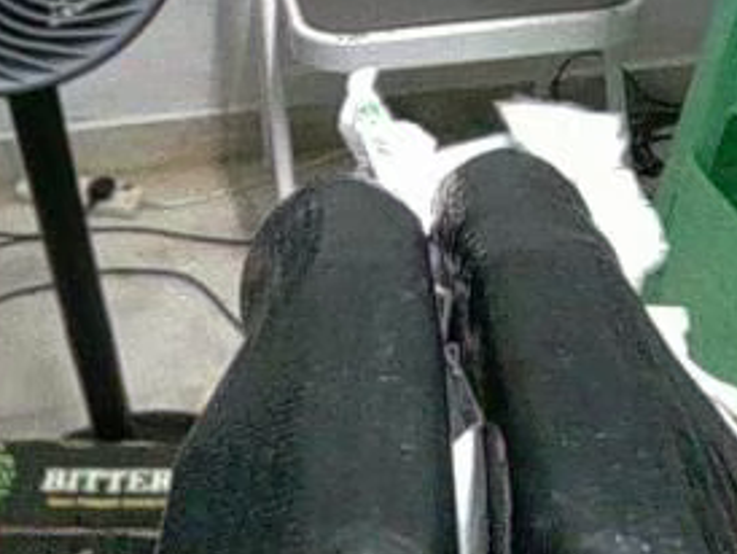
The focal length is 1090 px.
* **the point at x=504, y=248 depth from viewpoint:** 79 millimeters
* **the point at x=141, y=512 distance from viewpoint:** 898 millimeters
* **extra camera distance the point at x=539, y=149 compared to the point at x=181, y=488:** 44 millimeters
